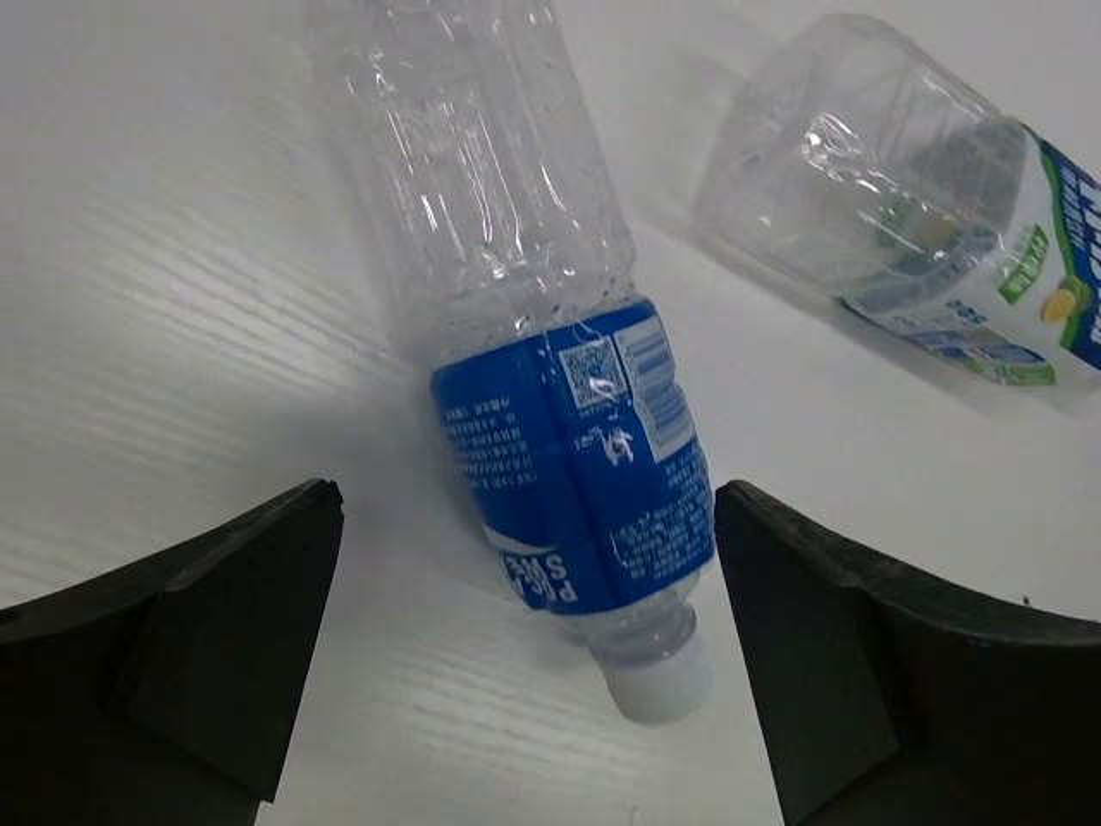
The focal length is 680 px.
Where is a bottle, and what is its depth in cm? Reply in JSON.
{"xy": [453, 95], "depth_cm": 20.3}
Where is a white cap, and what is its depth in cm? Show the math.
Pixel: (659, 692)
Endpoints: (615, 699), (710, 667)
Size in pixels = sqrt((710 - 615)^2 + (699 - 667)^2) = 100 px
Physical size ≈ 2.8 cm
Depth = focal length * physical size / size in pixels = 680 * 2.8 / 100 = 19.0 cm
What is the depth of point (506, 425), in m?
0.156
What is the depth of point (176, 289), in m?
0.178
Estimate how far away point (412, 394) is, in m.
0.199
